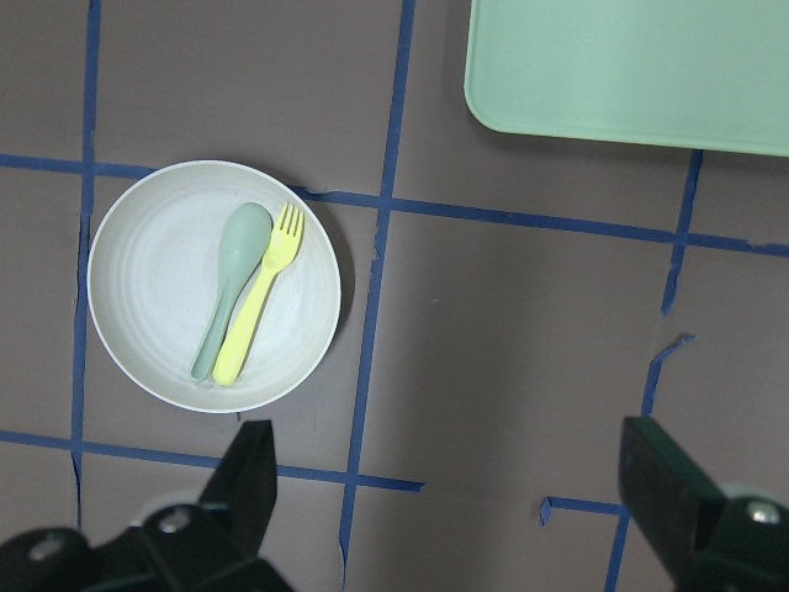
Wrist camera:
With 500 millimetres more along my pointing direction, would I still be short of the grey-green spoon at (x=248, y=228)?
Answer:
no
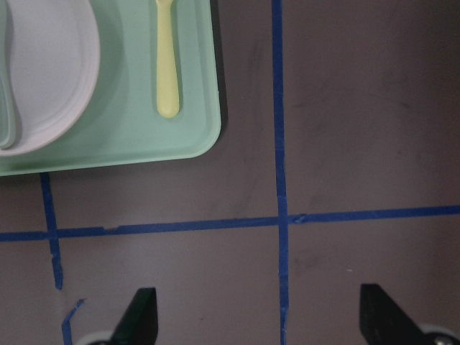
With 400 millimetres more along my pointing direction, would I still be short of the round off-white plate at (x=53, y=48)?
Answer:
no
